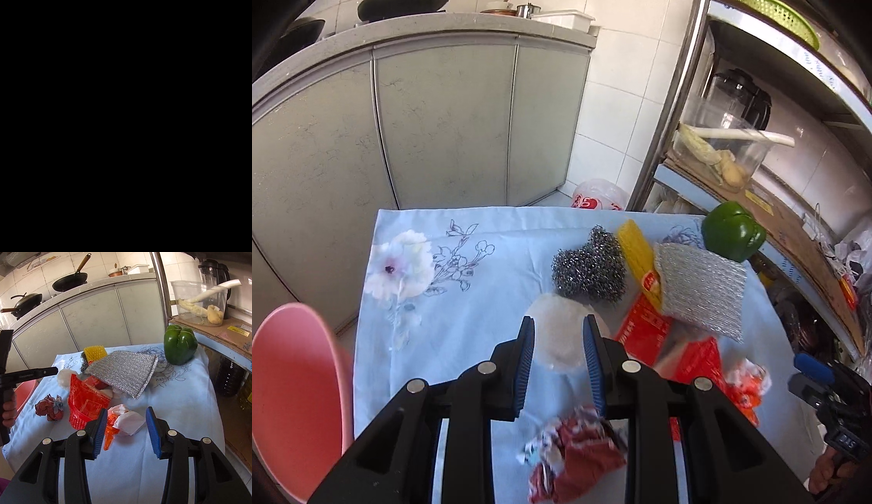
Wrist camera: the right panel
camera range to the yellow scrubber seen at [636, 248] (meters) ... 0.187
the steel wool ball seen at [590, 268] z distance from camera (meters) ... 0.198
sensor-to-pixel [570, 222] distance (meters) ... 0.270
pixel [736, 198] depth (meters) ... 0.376
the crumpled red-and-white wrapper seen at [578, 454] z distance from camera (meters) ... 0.101
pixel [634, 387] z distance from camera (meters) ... 0.070
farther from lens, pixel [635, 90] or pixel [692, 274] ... pixel [635, 90]
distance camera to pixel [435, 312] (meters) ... 0.183
